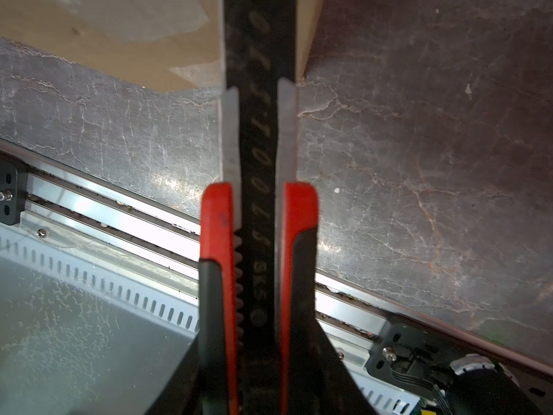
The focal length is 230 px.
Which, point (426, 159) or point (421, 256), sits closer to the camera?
point (426, 159)

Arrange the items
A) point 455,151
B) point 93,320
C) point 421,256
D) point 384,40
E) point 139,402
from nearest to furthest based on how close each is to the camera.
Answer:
1. point 384,40
2. point 455,151
3. point 421,256
4. point 93,320
5. point 139,402

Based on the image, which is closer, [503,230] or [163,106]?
[163,106]

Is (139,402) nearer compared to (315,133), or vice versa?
(315,133)

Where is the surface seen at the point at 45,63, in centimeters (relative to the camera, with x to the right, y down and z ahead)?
(-22.1, -12.9, 20.1)

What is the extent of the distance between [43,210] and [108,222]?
0.255 ft

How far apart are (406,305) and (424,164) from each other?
13.8 cm

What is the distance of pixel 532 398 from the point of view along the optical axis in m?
0.178

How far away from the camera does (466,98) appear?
203 millimetres

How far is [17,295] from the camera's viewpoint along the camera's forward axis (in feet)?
0.872

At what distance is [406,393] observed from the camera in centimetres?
27.7

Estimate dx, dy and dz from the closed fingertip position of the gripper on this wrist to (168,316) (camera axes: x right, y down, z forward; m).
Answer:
(-0.116, 0.070, 0.169)

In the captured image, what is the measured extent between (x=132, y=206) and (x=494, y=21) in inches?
13.62

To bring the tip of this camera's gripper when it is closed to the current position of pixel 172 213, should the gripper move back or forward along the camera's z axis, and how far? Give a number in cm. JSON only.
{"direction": "forward", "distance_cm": 14.0}

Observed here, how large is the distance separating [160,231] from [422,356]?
0.952ft

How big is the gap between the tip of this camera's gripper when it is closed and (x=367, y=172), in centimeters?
17.3

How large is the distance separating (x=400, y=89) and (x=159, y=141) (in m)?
0.219

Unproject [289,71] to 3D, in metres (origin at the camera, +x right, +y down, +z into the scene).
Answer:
(0.003, -0.029, 0.054)

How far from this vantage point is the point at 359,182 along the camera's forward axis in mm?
222

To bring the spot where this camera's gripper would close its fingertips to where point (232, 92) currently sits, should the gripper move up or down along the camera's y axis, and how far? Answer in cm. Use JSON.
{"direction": "up", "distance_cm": 7.3}

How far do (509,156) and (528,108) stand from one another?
0.036 metres

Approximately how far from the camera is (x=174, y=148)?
0.218 metres

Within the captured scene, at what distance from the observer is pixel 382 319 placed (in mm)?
264

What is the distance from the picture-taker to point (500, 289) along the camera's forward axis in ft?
0.802

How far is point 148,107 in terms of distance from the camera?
0.210 meters

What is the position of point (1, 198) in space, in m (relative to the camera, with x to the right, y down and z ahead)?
(-0.292, -0.009, 0.222)

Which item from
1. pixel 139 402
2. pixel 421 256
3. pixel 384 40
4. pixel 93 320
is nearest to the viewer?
pixel 384 40
